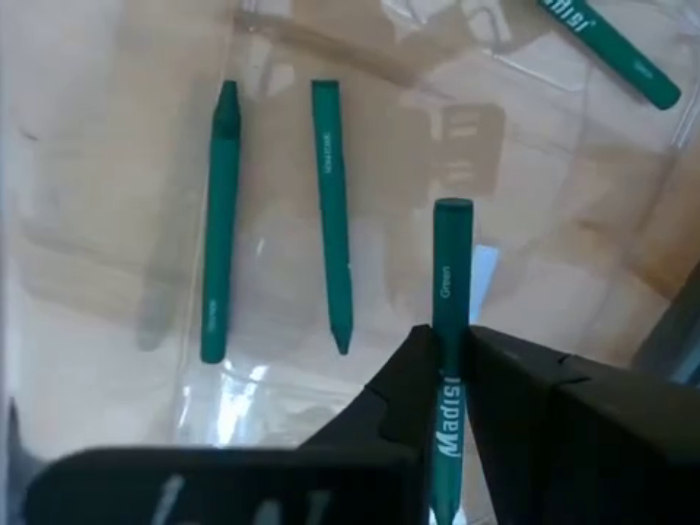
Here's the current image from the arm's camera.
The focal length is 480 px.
How far is it, along the gripper's heading, from the fingertips to the teal-green crayon @ (325, 88), in cm? 4.8 cm forward.
For a straight-on approach to the teal-green crayon @ (325, 88), what lateral and vertical repositioning does the gripper need first, in cm? That's 3.4 cm left and 5.5 cm up.
